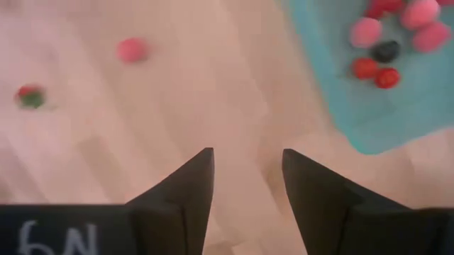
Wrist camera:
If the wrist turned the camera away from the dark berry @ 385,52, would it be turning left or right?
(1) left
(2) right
(1) left
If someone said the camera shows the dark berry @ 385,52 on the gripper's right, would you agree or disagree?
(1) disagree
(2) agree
(2) agree
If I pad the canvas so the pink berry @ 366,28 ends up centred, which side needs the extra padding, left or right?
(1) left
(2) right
(2) right
